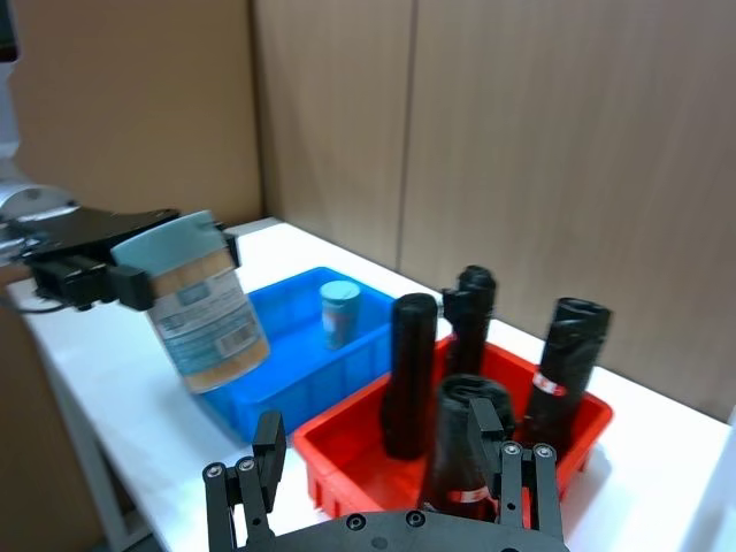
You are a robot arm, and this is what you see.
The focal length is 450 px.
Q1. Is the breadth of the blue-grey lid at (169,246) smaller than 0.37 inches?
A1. No.

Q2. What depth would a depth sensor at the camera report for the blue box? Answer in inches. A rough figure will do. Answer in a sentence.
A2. From the lens, the blue box is about 17 inches away.

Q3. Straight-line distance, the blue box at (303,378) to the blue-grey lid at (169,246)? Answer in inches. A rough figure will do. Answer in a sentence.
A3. Taking depth into account, the blue box at (303,378) and the blue-grey lid at (169,246) are 10 inches apart.

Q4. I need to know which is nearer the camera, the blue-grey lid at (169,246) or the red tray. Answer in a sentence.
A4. Comparing the blue-grey lid at (169,246) and the red tray, the smaller distance from the camera belongs to the blue-grey lid.

